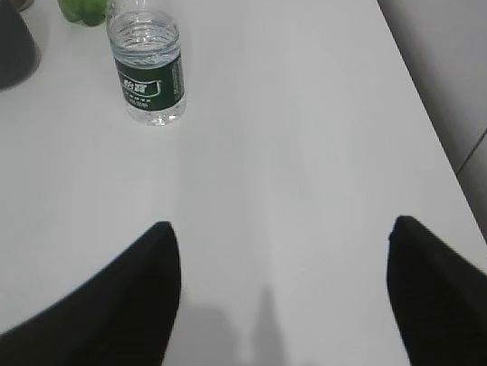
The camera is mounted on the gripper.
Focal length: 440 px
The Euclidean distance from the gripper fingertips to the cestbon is 31.9 centimeters.
